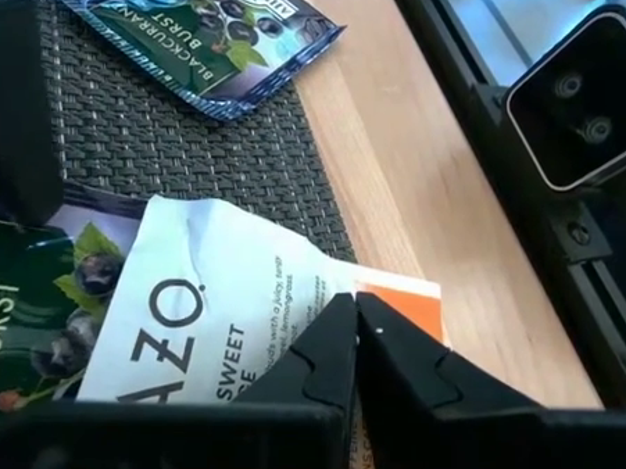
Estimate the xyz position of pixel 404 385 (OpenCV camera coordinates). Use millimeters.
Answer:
(13, 21, 64)

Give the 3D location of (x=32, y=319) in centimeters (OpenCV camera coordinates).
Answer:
(-5.4, 1.7, 8.5)

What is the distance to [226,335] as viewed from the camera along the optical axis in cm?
9.3

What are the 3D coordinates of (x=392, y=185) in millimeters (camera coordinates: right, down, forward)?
(24, -15, 140)

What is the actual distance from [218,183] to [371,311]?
0.053m

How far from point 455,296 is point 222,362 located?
2.79 inches

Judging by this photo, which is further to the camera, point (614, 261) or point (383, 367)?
point (614, 261)

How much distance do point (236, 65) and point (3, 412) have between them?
0.106m

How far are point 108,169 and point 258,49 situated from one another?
64 millimetres

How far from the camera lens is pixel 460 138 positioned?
16.4 centimetres

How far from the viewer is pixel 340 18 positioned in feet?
0.555

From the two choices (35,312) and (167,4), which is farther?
(167,4)

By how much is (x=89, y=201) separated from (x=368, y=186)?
0.077 metres

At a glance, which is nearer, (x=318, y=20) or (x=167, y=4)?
(x=167, y=4)

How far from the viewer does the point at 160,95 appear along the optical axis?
124 mm

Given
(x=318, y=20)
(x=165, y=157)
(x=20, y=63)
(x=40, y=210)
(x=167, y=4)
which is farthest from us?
(x=318, y=20)

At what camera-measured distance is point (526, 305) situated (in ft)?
0.455

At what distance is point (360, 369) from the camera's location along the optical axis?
0.298ft

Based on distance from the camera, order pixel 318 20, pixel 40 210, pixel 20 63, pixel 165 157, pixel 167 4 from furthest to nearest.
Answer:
pixel 318 20, pixel 167 4, pixel 165 157, pixel 40 210, pixel 20 63

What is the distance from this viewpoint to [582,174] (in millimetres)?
146

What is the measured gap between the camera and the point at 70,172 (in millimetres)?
103

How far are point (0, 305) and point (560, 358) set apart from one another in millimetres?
144

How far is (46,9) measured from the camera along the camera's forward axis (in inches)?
4.78
